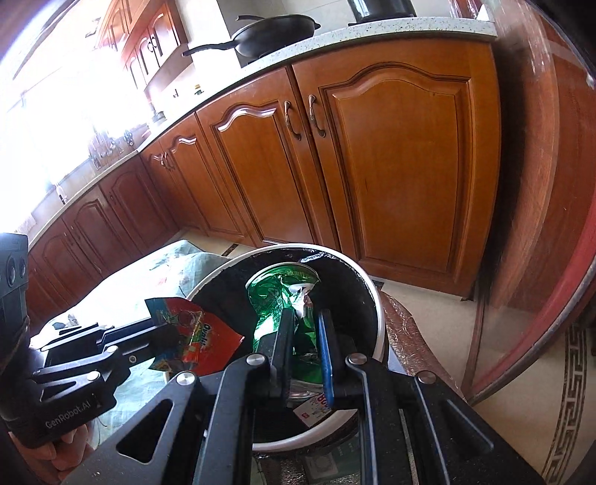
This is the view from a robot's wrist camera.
[request] Is the point at 217,216 or is the point at 145,222 the farther one from the camera?
[reply] The point at 145,222.
[request] Point to a wrapper, then give the depth in cm.
[reply] 194,343, 15 centimetres
[request] At which pixel can you see the bin, and how far away, in cm?
[reply] 376,321, 16 centimetres
